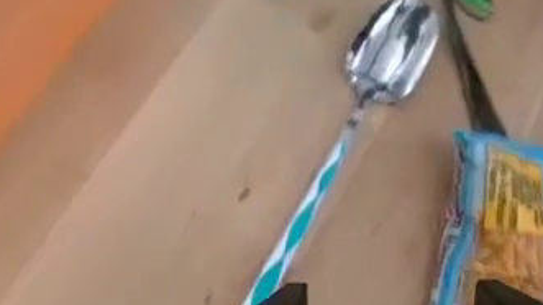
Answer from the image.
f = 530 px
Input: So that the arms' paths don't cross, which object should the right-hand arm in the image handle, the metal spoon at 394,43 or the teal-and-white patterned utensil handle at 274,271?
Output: the metal spoon
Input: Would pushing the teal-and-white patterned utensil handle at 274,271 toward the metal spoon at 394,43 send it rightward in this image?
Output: yes
